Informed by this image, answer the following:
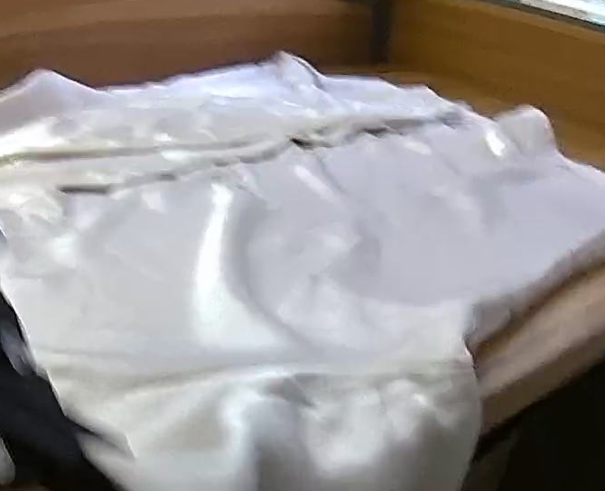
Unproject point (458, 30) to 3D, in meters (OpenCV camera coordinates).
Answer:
(0.215, -0.305, 0.893)

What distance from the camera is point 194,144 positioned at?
504mm

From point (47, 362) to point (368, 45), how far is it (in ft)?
2.67

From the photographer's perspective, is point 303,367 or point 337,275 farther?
point 337,275

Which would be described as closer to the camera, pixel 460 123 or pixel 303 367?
pixel 303 367

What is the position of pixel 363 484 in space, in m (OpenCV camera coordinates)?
(0.019, 0.072, 0.196)

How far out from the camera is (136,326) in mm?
259

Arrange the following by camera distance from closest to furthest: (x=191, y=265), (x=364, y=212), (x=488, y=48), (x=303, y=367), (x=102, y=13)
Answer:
(x=303, y=367), (x=191, y=265), (x=364, y=212), (x=102, y=13), (x=488, y=48)

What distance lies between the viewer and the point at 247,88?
70.3cm

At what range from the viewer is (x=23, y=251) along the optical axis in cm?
31.8

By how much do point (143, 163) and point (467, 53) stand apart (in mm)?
593

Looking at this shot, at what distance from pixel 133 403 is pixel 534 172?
1.318 ft

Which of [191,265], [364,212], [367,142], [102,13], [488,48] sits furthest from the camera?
[488,48]

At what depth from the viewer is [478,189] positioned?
1.501ft

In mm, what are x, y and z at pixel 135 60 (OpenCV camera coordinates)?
(-181, -212, 726)

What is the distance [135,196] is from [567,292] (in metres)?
0.25

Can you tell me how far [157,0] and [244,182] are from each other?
1.302 feet

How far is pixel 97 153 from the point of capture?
1.564ft

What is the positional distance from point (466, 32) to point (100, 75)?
487 millimetres

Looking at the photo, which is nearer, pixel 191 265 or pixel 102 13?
pixel 191 265

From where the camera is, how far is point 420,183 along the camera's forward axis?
455 millimetres

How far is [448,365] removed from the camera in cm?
24.8

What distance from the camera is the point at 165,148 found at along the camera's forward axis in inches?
19.39
